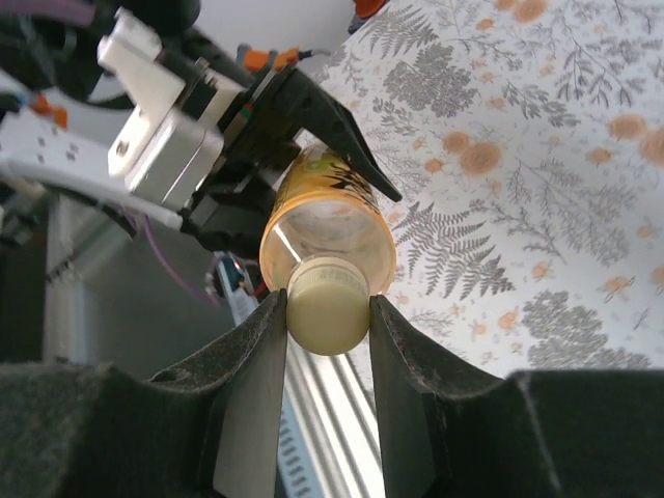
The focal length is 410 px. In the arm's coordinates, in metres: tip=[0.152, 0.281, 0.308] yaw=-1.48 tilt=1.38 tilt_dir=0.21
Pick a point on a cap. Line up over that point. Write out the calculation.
Cap: at (328, 309)
Going straight down, the gripper lands at: (329, 299)
Error right in the picture ~ 0.002 m
Error up in the picture ~ -0.006 m
Picture right, in the arm's axes = (cos(yaw), sin(yaw)) = (cos(-1.48), sin(-1.48)) = (0.091, -0.996)
Picture up, in the arm's axes = (-sin(yaw), cos(yaw)) = (0.996, 0.091)
Move = error right * picture right + error up * picture up = 0.002 * (0.091, -0.996) + (-0.006) * (0.996, 0.091) = (-0.006, -0.003) m
New position = tip + move = (0.152, 0.281) + (-0.006, -0.003) = (0.146, 0.278) m
Distance to move = sqrt((-0.006)**2 + (-0.003)**2) = 0.007 m
Lined up before moving (within 0.02 m)? 0.007 < 0.02, so yes
